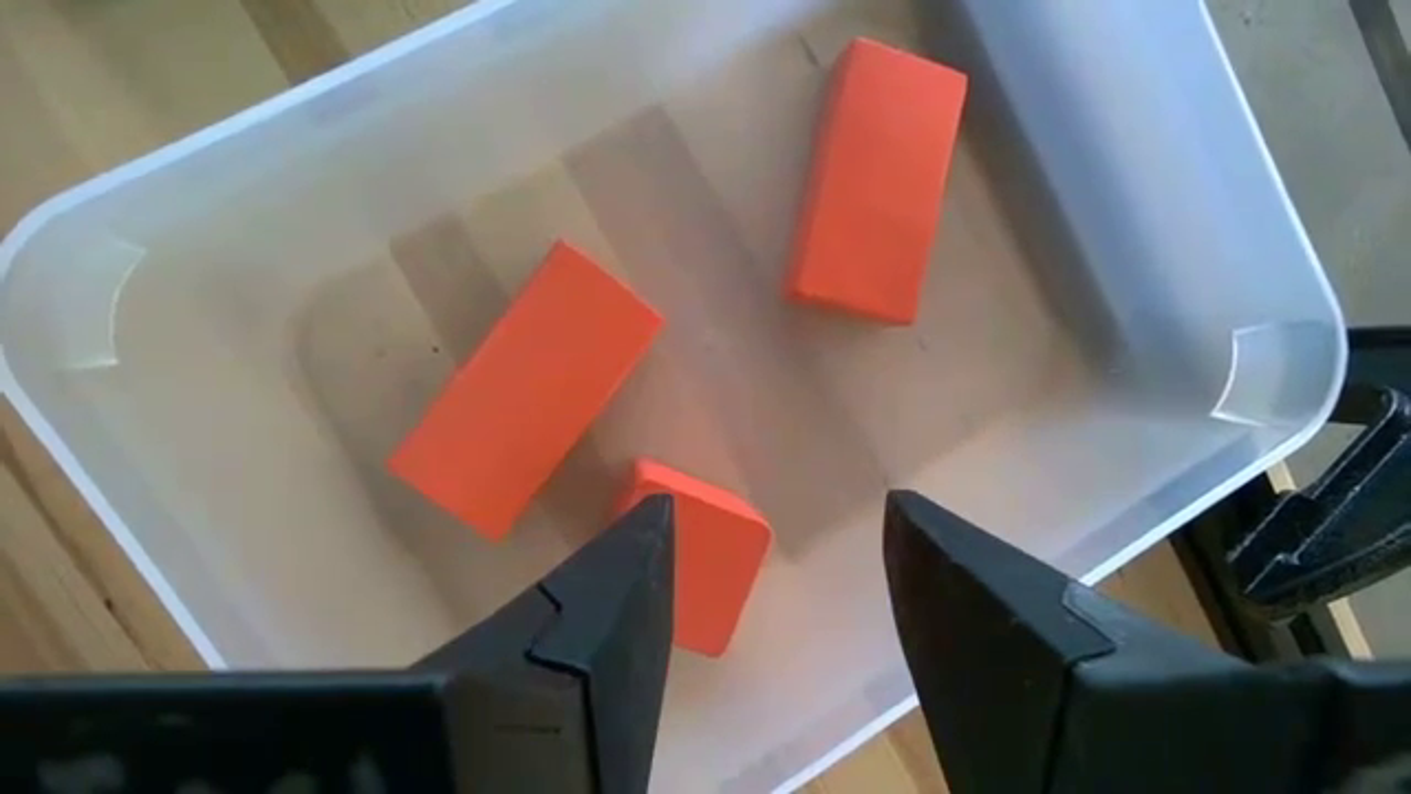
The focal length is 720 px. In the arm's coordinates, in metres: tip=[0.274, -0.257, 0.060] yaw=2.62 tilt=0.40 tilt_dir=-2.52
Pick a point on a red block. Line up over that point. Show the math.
Red block: at (722, 530)
Going straight down, the gripper lands at: (714, 474)
Offset right in the picture ≈ -0.002 m
Offset up in the picture ≈ -0.010 m
Picture right, in the arm's axes = (cos(yaw), sin(yaw)) = (cos(2.62), sin(2.62)) = (-0.867, 0.498)
Picture up, in the arm's axes = (-sin(yaw), cos(yaw)) = (-0.498, -0.867)
Move = offset right × picture right + offset up × picture up = -0.002 × (-0.867, 0.498) + (-0.010) × (-0.498, -0.867) = (0.007, 0.008) m
Goal = tip + move = (0.274, -0.257) + (0.007, 0.008) = (0.281, -0.249) m
Distance to move = √(0.007² + 0.008²) = 0.011 m
Already lined up (within 0.02 m)? 0.011 < 0.02, so yes
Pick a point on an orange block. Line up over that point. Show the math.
Orange block: at (521, 400)
Going straight down, the gripper lands at: (714, 474)
Offset right in the picture ≈ -0.045 m
Offset up in the picture ≈ 0.018 m
Picture right, in the arm's axes = (cos(yaw), sin(yaw)) = (cos(2.62), sin(2.62)) = (-0.867, 0.498)
Picture up, in the arm's axes = (-sin(yaw), cos(yaw)) = (-0.498, -0.867)
Move = offset right × picture right + offset up × picture up = -0.045 × (-0.867, 0.498) + 0.018 × (-0.498, -0.867) = (0.030, -0.038) m
Goal = tip + move = (0.274, -0.257) + (0.030, -0.038) = (0.304, -0.295) m
Distance to move = √(0.030² + (-0.038)²) = 0.048 m
Already lined up (within 0.02 m)? 0.048 ≥ 0.02, so no
